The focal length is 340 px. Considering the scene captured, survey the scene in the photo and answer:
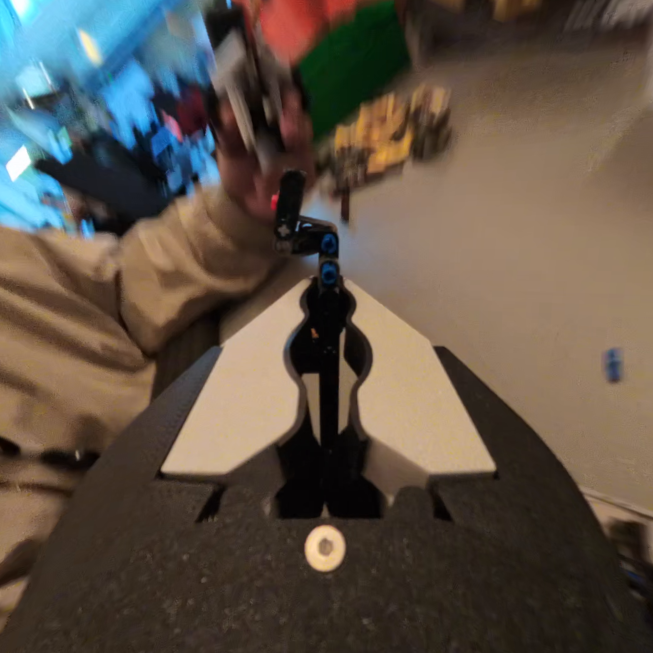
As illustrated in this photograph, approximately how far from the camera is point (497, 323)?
0.217m

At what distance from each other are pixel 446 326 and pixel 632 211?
0.432 feet

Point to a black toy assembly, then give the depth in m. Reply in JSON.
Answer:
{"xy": [307, 229], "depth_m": 0.127}

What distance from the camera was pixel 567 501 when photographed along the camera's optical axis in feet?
0.195

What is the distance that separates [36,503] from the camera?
0.302m

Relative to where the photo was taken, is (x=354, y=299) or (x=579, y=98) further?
(x=579, y=98)

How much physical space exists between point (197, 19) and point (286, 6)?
5330 mm

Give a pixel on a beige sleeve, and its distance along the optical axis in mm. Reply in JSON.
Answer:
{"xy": [105, 285], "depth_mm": 430}

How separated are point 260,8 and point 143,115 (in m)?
4.594

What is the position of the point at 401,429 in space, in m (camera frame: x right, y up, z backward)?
(0.016, -0.022, -0.072)

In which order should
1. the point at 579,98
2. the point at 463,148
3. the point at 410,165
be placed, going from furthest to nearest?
the point at 410,165
the point at 463,148
the point at 579,98

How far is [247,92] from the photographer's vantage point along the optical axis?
0.268 m

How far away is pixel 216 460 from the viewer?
0.067 m

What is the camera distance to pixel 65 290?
1.306 feet

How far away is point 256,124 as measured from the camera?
0.977ft

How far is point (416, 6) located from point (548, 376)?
0.574 m

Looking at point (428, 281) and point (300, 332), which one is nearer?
point (300, 332)

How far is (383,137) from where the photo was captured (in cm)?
43.6

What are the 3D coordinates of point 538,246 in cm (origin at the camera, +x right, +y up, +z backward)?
(14.8, 5.6, -22.9)
